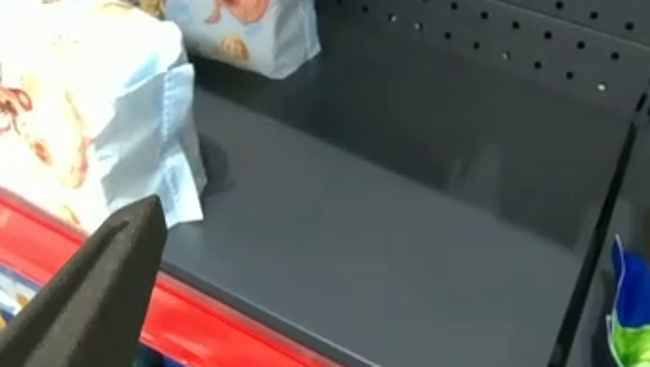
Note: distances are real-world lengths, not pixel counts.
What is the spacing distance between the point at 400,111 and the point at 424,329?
18.3 centimetres

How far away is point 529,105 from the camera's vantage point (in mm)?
461

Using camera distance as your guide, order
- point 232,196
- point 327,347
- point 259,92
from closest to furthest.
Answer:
point 327,347 < point 232,196 < point 259,92

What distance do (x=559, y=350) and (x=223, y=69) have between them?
11.87 inches

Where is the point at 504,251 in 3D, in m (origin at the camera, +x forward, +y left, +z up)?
(0.350, -0.103, -0.039)

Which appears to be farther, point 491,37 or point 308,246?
point 491,37

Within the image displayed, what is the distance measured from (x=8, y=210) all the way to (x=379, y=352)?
0.22 metres

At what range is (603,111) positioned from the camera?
0.46 metres

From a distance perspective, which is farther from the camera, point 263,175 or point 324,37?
point 324,37

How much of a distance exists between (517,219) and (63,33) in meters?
0.26

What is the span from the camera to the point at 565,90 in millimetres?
476

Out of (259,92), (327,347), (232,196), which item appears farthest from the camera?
(259,92)

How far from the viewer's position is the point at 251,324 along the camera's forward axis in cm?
31.3

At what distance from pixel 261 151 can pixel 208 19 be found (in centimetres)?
10.3

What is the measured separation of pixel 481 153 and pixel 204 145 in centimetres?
18.0

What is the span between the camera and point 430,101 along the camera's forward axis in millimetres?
456

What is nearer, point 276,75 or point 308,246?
point 308,246

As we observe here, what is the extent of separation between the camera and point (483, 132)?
432 mm

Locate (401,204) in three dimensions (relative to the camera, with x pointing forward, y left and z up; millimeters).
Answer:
(374, -47, -13)

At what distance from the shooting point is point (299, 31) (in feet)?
1.49

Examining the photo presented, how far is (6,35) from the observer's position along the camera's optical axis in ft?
0.94

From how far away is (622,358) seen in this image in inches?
10.47

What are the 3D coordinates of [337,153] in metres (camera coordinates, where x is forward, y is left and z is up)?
(0.405, -0.009, 0.019)
